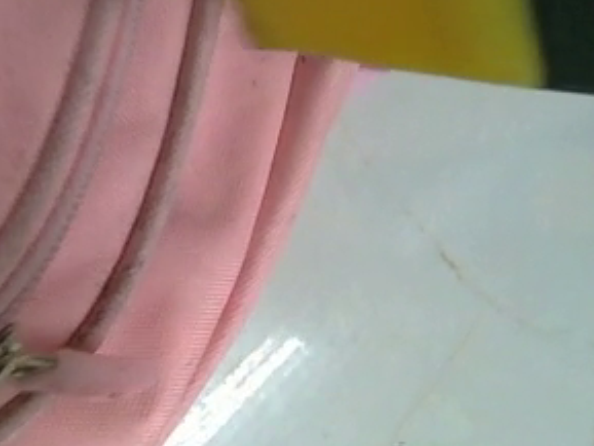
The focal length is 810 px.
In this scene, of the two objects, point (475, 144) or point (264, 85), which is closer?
point (264, 85)

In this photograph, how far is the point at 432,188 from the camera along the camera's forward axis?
1.039 feet

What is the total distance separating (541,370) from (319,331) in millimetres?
111

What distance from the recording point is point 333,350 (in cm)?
28.5

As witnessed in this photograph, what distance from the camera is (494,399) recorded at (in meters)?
0.327

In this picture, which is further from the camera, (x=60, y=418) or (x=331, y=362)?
(x=331, y=362)

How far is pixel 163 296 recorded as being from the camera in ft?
0.503

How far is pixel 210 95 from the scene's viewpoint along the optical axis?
156 mm

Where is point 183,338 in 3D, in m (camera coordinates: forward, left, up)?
(0.156, 0.022, -0.022)

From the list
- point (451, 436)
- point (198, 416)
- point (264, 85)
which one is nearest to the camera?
point (264, 85)

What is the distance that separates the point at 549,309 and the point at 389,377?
0.088 meters

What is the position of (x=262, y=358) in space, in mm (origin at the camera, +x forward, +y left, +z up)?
(268, 12, -44)

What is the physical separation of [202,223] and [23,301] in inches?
1.69

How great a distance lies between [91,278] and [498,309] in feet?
0.735

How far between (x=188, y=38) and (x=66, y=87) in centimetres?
2.9

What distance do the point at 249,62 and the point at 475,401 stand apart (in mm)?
203

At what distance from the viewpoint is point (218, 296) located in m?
0.163

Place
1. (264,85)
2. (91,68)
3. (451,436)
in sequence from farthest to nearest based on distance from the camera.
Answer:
1. (451,436)
2. (264,85)
3. (91,68)

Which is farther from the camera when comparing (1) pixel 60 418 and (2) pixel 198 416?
(2) pixel 198 416

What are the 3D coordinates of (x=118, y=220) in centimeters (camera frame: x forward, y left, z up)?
(14.3, 3.2, 0.0)

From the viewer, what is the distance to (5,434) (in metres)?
0.129

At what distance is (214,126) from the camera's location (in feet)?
0.522

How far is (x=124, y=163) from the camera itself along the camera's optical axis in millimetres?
142
